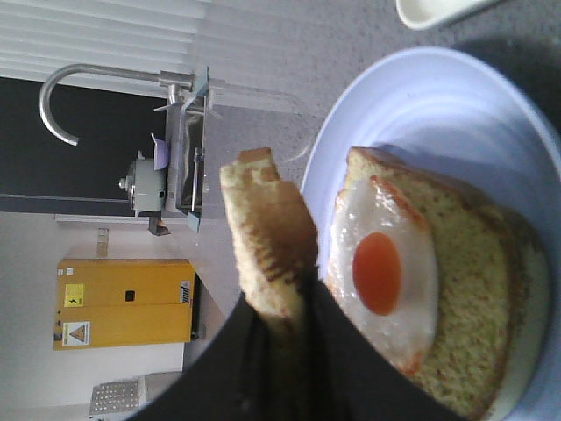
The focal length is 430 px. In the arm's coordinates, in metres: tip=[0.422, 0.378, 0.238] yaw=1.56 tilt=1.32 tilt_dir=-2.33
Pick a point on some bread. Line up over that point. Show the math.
Bread: pixel (489, 259)
Going straight down, the gripper lands: right of the image
Offset right in the image ~ -0.012 m
Offset up in the image ~ 0.023 m
Image right, in the arm's axes = (cos(yaw), sin(yaw)) = (cos(1.56), sin(1.56)) = (0.011, 1.000)
Image up, in the arm's axes = (-sin(yaw), cos(yaw)) = (-1.000, 0.011)
Move = offset right * image right + offset up * image up = -0.012 * (0.011, 1.000) + 0.023 * (-1.000, 0.011) = (-0.023, -0.012) m
Goal = tip + move = (0.422, 0.378) + (-0.023, -0.012) = (0.399, 0.366) m
Length of the move = sqrt((-0.023)**2 + (-0.012)**2) = 0.026 m
Already lined up (within 0.02 m)? 0.026 >= 0.02, so no
